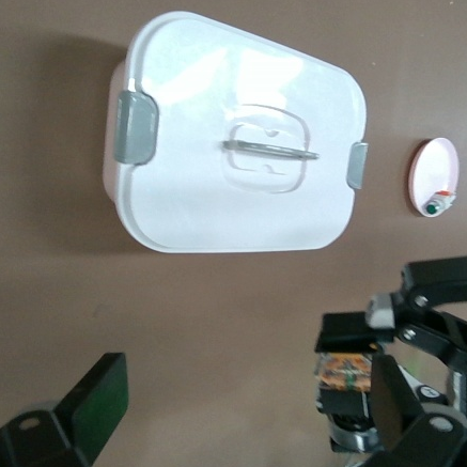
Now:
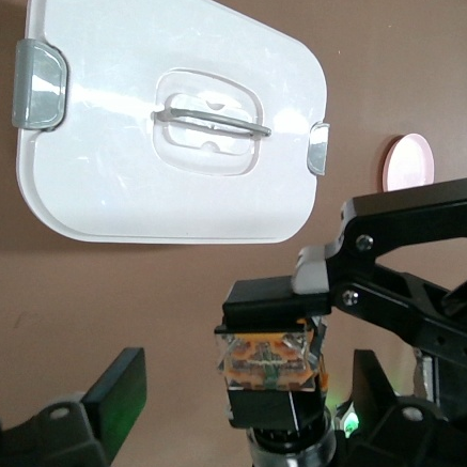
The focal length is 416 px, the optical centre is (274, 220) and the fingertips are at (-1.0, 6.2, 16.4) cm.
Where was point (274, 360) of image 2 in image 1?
[353, 370]
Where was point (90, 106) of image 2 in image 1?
[174, 142]
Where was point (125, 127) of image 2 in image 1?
[200, 157]
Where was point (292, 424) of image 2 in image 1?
[362, 413]
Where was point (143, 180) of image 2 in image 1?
[212, 200]
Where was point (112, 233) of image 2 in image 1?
[187, 245]
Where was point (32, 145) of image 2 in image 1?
[129, 177]
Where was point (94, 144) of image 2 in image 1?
[176, 173]
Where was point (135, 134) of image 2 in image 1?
[207, 162]
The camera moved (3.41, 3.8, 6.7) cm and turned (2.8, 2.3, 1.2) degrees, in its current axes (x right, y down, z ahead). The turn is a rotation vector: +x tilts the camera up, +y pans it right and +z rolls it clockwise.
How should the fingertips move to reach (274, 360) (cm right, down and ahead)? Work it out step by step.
Match in image 1: (353, 370)
Lens distortion: small
Without the rotation = (353, 370) rotated by (-2.8, -2.3, -1.2) degrees = (341, 391)
Disparity in x = 341 − 274 = 67 px
Pixels from centre = 341 − 274 = 67 px
Depth = (focal length × move right − pixels from centre × move ahead) / disparity = (416 × 3.41 − 67 × 6.7) / 67 = (1418.56 − 448.9) / 67 = 969.66 / 67 = 14.5 cm
Right of the camera = (x − centre x) × depth / focal length = (274 − 274) × 14.5 / 416 = 0.0 cm
Down from the camera = (y − centre y) × depth / focal length = (360 − 220) × 14.5 / 416 = 4.9 cm
Offset = (right, down, depth) − fingertips = (0.0, 4.9, 14.5) − (-1.0, 6.2, 16.4) = (1.0, -1.3, -1.9) cm
Between the fingers? maybe
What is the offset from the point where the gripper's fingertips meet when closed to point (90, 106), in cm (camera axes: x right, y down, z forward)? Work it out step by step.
Match in image 1: (174, 142)
Lens distortion: small
Without the rotation = (174, 142) rotated by (-2.8, -2.3, -1.2) degrees = (156, 164)
Disparity in x = 156 − 90 = 66 px
Pixels from centre = 156 − 274 = -118 px
Depth = (focal length × move right − pixels from centre × move ahead) / disparity = (416 × 3.41 − (-118) × 6.7) / 66 = (1418.56 − (-790.6)) / 66 = 2209.16 / 66 = 33.5 cm
Right of the camera ≈ -15.0 cm
Down from the camera ≈ -9.3 cm
Offset = (right, down, depth) − fingertips = (-15.0, -9.3, 33.5) − (-1.0, 6.2, 16.4) = (-14.0, -15.5, 17.1) cm
Between the fingers? no
